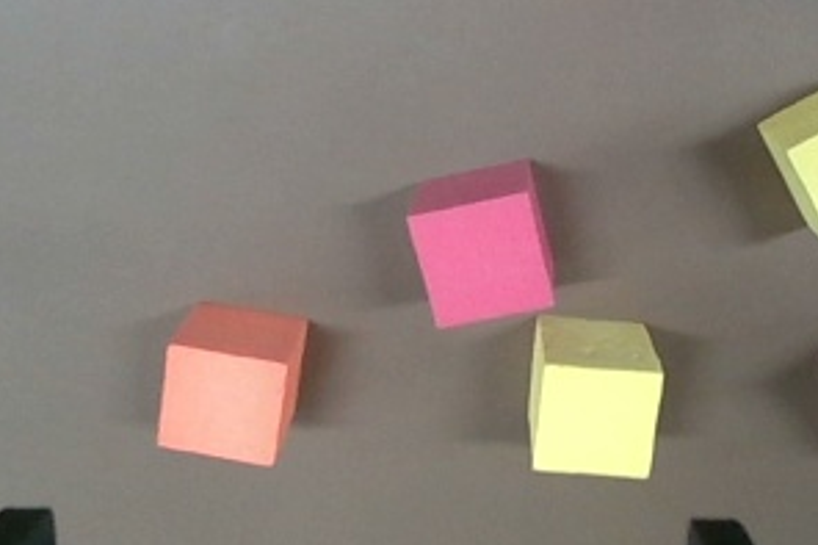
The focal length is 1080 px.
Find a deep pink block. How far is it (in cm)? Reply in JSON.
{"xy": [476, 228], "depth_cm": 51.6}
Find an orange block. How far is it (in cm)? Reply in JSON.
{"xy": [230, 380], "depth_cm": 54.7}
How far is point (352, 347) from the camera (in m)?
0.601
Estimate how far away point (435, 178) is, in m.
0.572
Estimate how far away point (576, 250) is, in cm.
57.9
